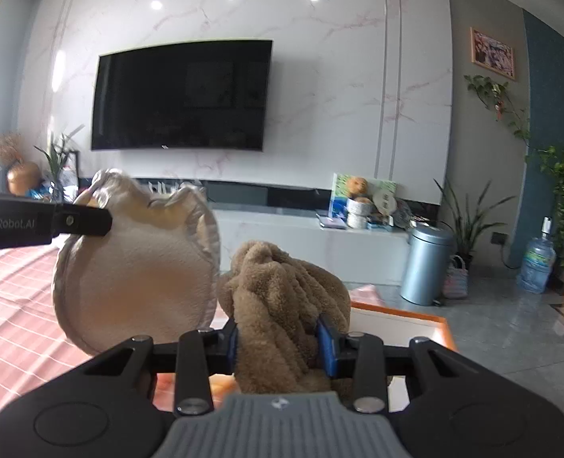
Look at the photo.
If you stretched a string from the spot at pixel [493, 193] straight to the spot at pixel [414, 50], how long would it be?
Options: 0.6 m | 1.1 m
=> 1.1 m
I want to know how far the spot at pixel [518, 348] is from the camera.
Options: 0.3 m | 0.6 m | 0.2 m | 1.0 m
=> 1.0 m
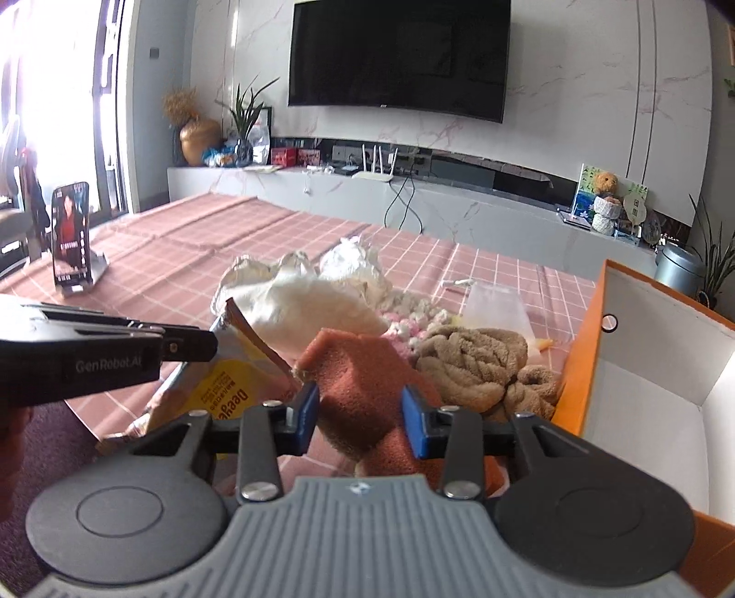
If you stretched a string from the spot at pixel [294, 416] straight to the spot at pixel [521, 90], how long would it be?
Options: 1.8 m | 2.9 m | 1.1 m
=> 1.8 m
I want to know how far the spot at pixel [294, 416] is from the camera.
Options: 0.1 m | 0.2 m
=> 0.1 m
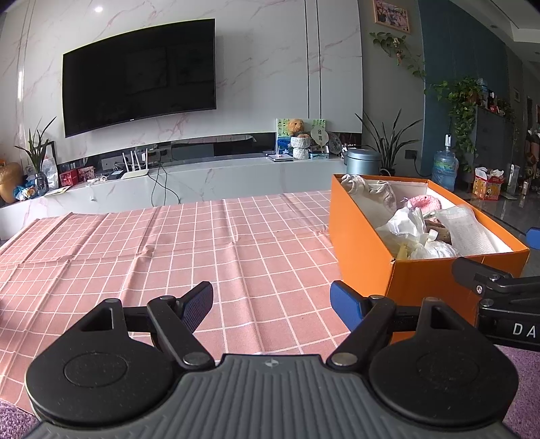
If you stretched a string from the spot at pixel [195, 176] straight to the spot at pixel [299, 75], how long would it be?
Options: 1.1 m | 4.6 m | 0.5 m | 2.2 m
=> 1.1 m
I want to know how far the spot at pixel [195, 176] is from the camera.
Options: 0.7 m | 1.5 m
=> 1.5 m
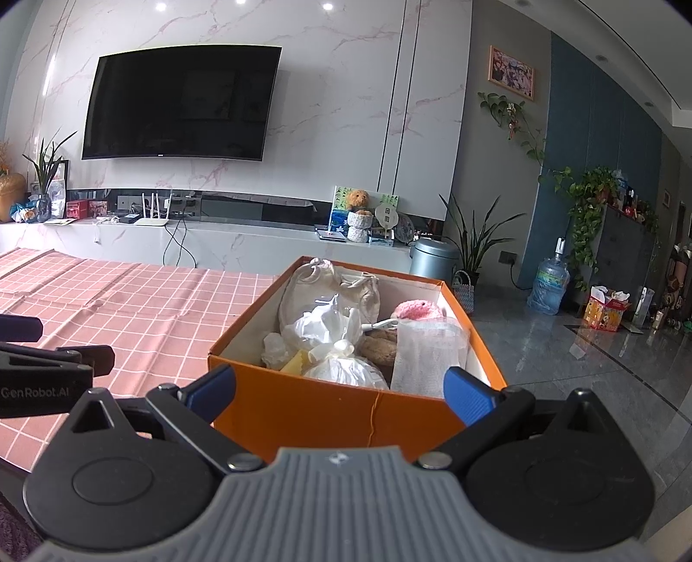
If you stretched a string from the spot at pixel [522, 65] straight to the spot at pixel [123, 135], how long would it be?
Options: 1.5 m | 2.7 m | 4.9 m | 9.0 m
=> 2.7 m
I want to know how far the spot at pixel [522, 65] is from the camera.
Options: 1.7 m | 2.8 m
=> 1.7 m
